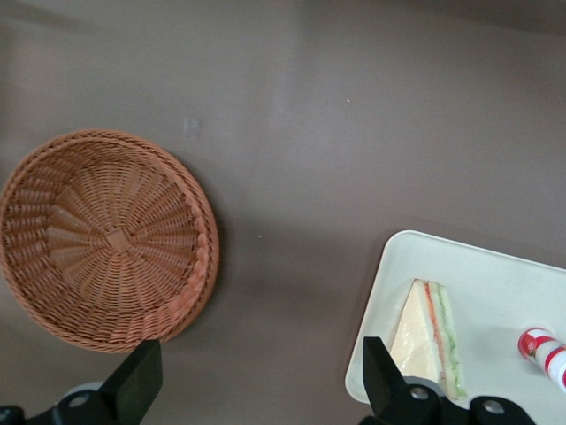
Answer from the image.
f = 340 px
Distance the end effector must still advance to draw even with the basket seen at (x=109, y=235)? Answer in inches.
12 inches.

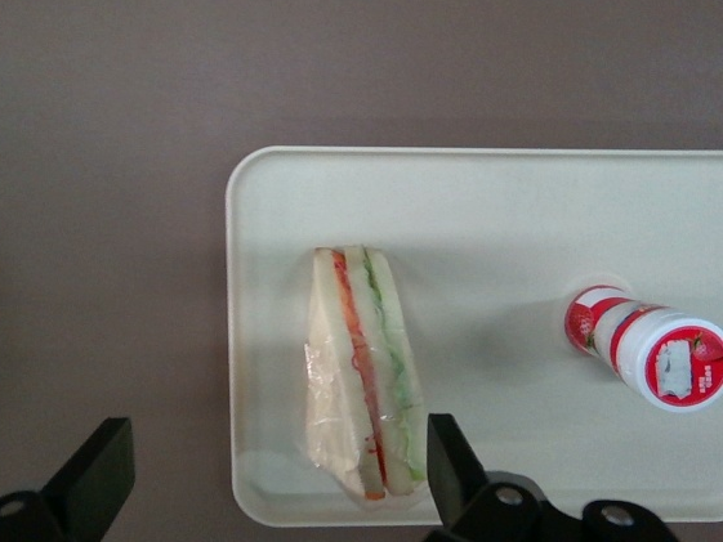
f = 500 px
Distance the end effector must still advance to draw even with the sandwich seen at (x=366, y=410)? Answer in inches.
4 inches.

